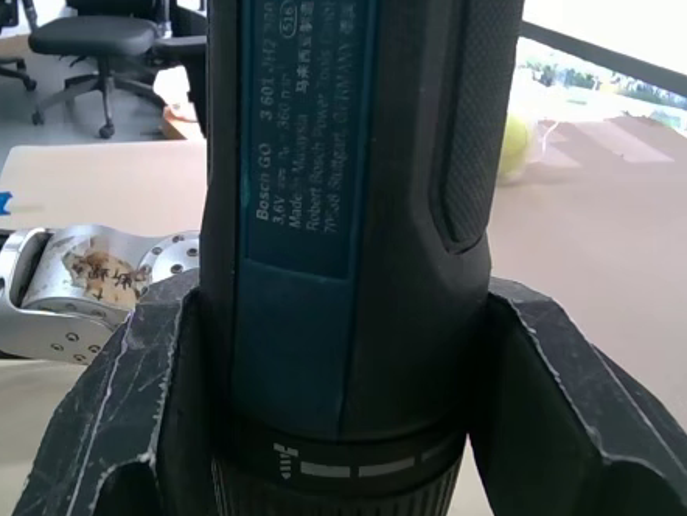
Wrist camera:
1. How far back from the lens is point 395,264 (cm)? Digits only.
6.7
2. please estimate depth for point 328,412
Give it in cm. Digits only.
7.5
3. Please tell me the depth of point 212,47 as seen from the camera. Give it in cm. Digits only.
6.4
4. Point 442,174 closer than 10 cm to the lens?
Yes
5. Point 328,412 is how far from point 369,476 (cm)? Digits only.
1.0
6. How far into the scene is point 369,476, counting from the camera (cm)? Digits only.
7.8
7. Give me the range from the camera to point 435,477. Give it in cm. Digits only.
8.3
